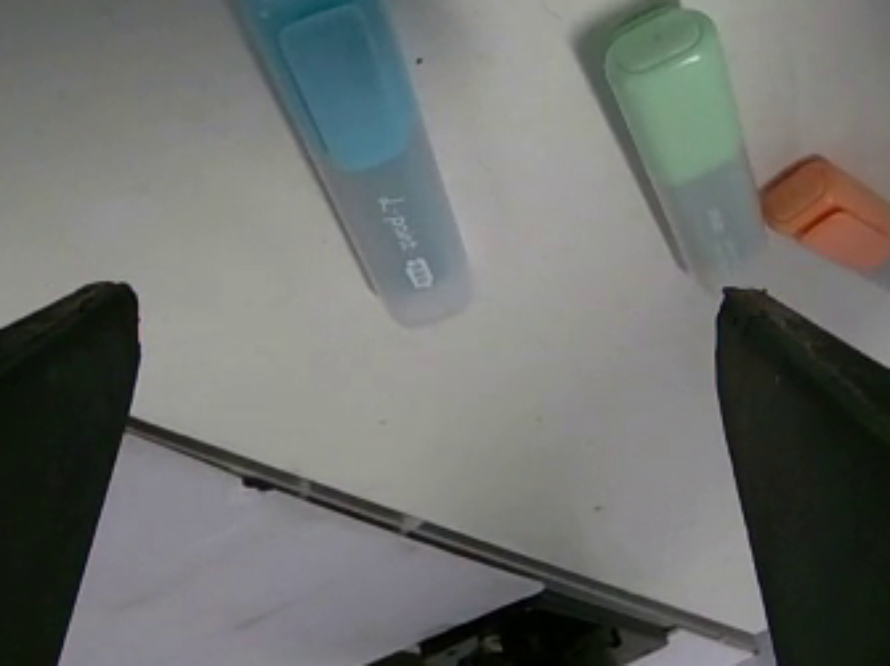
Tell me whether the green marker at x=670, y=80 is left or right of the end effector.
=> Easy: right.
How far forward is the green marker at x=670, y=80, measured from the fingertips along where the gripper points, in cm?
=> Roughly 6.9 cm.
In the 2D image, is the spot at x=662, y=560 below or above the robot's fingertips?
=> The spot at x=662, y=560 appears below the robot's fingertips in the 2D image.
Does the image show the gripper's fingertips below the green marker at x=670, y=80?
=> Yes.
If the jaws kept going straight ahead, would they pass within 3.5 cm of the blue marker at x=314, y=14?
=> yes
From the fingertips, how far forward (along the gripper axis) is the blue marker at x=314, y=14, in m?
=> Still 0.051 m.
